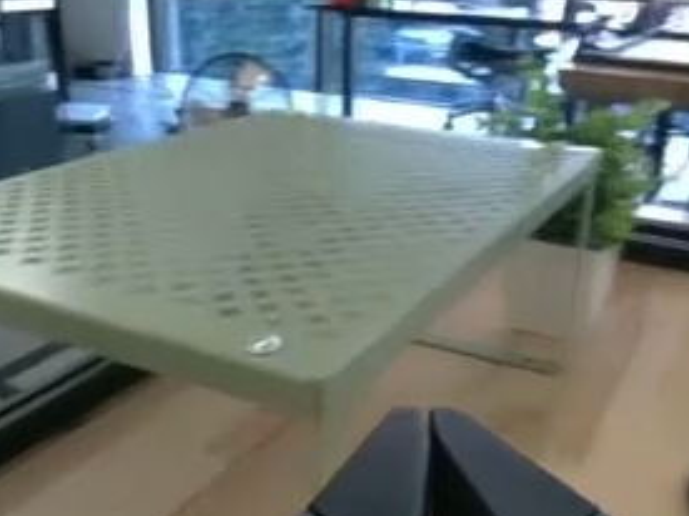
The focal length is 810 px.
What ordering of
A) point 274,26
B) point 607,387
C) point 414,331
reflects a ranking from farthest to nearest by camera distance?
1. point 274,26
2. point 607,387
3. point 414,331

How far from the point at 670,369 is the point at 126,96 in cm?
493.6

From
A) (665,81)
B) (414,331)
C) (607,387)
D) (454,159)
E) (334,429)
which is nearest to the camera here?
(334,429)

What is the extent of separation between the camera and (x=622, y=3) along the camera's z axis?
13.092ft

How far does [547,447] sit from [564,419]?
32 mm

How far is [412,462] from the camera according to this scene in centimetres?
8.6

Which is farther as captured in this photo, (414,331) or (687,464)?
(687,464)

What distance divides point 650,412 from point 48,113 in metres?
3.57

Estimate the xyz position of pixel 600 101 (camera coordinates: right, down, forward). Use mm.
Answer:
(584, -356, 1868)

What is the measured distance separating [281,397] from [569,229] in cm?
33.7

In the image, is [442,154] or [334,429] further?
[442,154]

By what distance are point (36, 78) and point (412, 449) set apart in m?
3.94

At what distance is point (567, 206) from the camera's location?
50.2cm

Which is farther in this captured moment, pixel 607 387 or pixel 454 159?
pixel 607 387

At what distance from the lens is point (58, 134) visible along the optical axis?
368.8cm

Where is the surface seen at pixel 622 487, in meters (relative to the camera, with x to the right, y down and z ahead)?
(0.138, 0.114, 0.395)

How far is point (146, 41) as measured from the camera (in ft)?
17.11

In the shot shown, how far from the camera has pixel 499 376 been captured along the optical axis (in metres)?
0.50

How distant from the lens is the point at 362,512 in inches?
2.89

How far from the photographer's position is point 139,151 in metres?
0.45

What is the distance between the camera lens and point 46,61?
12.668ft

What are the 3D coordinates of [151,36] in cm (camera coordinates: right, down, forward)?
(-121.9, -139.7, 524.5)

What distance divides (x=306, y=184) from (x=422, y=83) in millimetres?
4274
